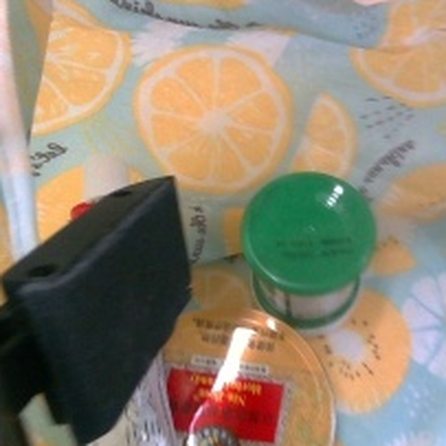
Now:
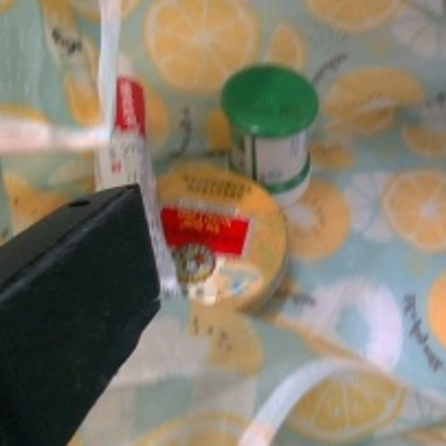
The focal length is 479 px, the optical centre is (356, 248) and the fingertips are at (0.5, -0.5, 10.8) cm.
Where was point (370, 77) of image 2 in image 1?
[445, 175]
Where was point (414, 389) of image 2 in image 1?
out of view
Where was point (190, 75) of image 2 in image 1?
[201, 170]
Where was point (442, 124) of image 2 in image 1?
out of view
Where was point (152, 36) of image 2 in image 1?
[148, 118]
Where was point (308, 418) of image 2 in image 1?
out of view
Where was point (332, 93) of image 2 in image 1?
[393, 192]
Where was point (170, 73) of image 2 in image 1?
[175, 167]
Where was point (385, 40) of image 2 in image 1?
out of view
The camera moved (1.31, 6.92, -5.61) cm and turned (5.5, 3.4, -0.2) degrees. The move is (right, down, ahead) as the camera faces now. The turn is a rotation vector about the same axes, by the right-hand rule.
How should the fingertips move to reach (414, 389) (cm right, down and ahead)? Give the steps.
Same point in image 1: out of view, so can't triangulate
Depth ≈ 17.9 cm
Right of the camera = (x - centre x) * depth / focal length = (414 - 356) * 17.9 / 479 = 2.2 cm
Down from the camera = (y - centre y) * depth / focal length = (389 - 248) * 17.9 / 479 = 5.3 cm
Offset = (right, down, depth) - fingertips = (2.2, 5.3, 17.9) - (0.5, -0.5, 10.8) = (1.7, 5.8, 7.1) cm
Between the fingers? no
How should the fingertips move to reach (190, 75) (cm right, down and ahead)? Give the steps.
Same point in image 1: (201, 170)
Lens distortion: small
Without the rotation = (201, 170) rotated by (-5.5, -3.4, 0.2) degrees = (171, 215)
Parallax in y = 215 - 75 = 140 px
Pixels from centre = 215 - 248 = -33 px
Depth = (focal length * move down - pixels from centre * move ahead) / parallax = (479 * 6.92 - (-33) * (-5.61)) / 140 = (3314.68 - 185.13) / 140 = 3129.55 / 140 = 22.4 cm
Right of the camera = (x - centre x) * depth / focal length = (190 - 356) * 22.4 / 479 = -7.8 cm
Down from the camera = (y - centre y) * depth / focal length = (75 - 248) * 22.4 / 479 = -8.1 cm
Offset = (right, down, depth) - fingertips = (-7.8, -8.1, 22.4) - (0.5, -0.5, 10.8) = (-8.3, -7.6, 11.6) cm
Between the fingers? no
